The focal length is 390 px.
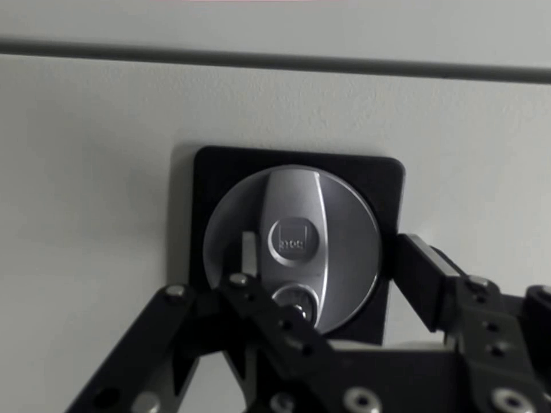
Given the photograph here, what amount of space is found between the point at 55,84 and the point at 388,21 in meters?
0.14

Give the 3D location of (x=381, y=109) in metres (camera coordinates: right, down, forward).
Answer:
(0.043, -0.040, 0.164)

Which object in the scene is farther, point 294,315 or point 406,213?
point 406,213

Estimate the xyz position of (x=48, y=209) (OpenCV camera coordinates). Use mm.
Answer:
(-101, 1, 168)

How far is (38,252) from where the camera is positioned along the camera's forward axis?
17.0 centimetres

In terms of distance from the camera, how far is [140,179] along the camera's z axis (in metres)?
0.17

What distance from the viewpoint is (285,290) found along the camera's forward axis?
155 mm

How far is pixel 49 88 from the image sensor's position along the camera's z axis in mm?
162

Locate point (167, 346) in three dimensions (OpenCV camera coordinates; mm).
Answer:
(-26, 33, 93)

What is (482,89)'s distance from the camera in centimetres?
16.4

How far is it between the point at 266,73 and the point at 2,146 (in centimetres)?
11.9

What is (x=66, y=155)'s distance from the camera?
0.17 m

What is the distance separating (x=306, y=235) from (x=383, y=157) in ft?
0.15

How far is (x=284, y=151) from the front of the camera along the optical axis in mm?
163

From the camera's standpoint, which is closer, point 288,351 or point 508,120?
point 288,351

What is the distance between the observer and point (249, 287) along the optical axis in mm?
118

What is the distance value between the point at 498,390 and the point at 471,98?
12.4cm

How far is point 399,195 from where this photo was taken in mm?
164

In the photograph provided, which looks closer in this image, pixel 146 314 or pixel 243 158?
pixel 146 314

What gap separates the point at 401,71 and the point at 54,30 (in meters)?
0.15

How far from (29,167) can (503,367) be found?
0.596ft
